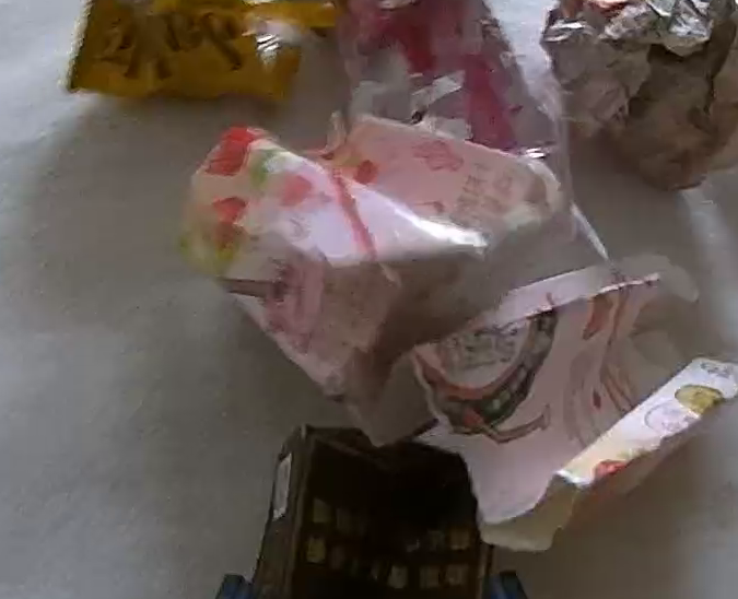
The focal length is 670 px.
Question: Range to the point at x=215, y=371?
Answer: 15.6 cm.

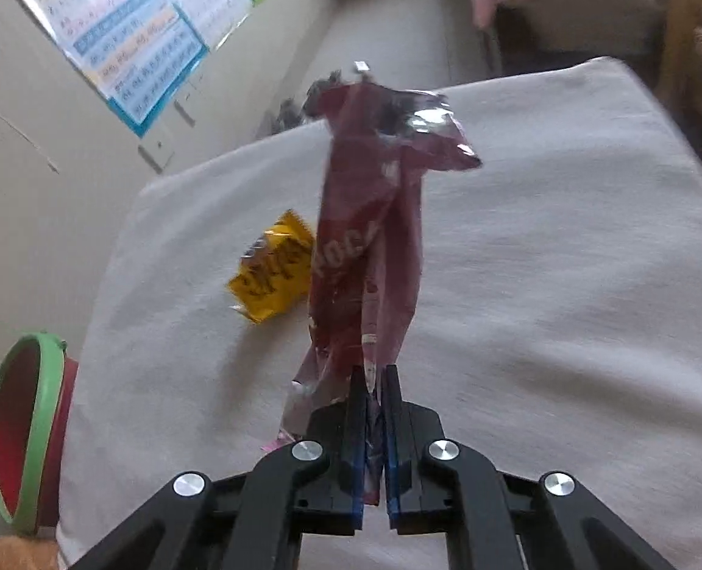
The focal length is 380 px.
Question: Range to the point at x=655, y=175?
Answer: 17.3 cm.

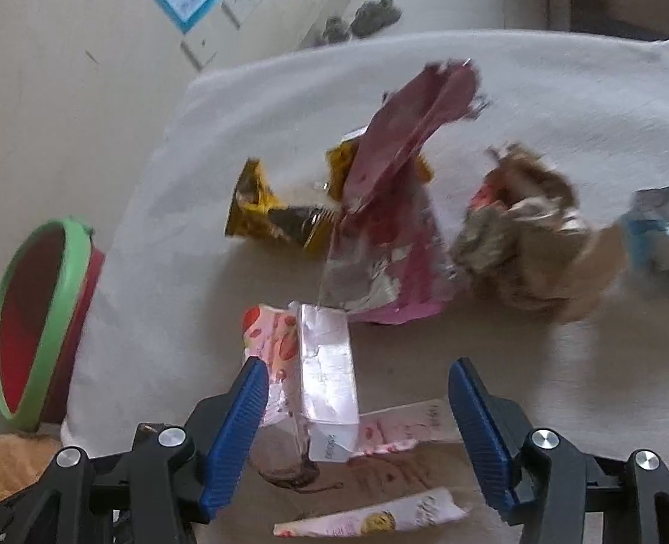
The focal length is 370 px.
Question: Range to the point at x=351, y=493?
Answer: 15.9 cm.

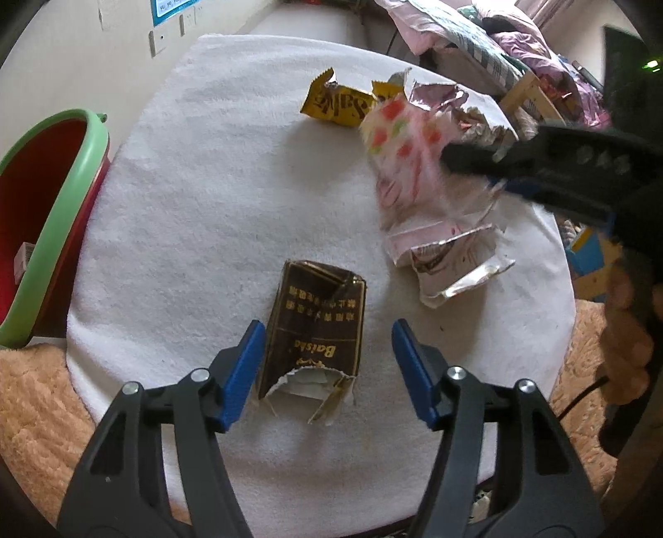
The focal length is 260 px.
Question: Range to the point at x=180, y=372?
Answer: 11.7 cm.

